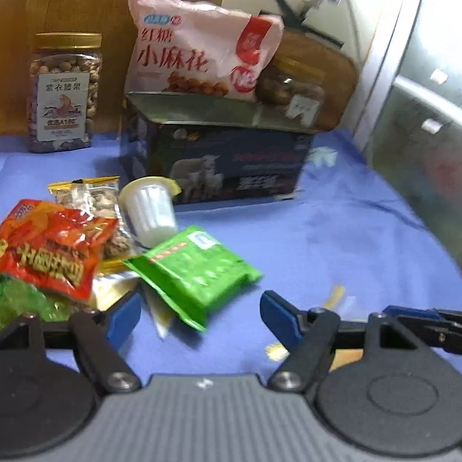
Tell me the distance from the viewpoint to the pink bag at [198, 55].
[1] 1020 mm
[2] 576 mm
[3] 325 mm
3
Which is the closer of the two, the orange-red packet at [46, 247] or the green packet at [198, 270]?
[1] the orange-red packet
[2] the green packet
1
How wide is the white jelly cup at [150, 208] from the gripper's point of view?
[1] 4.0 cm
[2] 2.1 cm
1
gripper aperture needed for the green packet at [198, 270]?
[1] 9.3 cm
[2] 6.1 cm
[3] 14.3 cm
2
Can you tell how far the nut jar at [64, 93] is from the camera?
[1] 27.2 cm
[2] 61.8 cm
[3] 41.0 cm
1
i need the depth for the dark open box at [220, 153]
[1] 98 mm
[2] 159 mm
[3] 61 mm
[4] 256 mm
4
